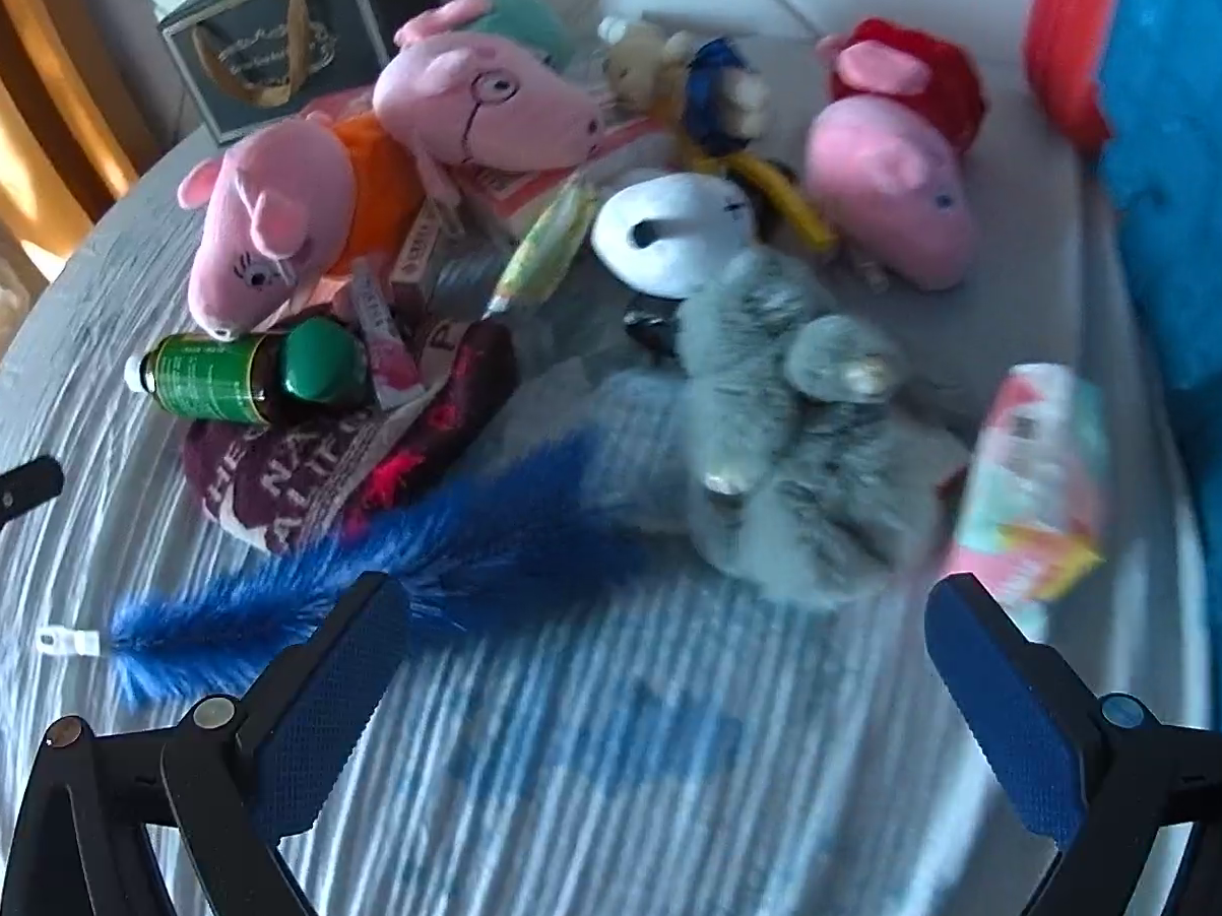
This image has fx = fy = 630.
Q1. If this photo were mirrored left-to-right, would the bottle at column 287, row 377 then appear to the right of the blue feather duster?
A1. yes

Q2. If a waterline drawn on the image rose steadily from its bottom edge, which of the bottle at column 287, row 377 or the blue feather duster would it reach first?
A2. the blue feather duster

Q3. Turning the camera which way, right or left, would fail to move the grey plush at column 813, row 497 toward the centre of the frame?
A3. left

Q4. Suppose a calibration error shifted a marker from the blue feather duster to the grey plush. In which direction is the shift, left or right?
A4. right

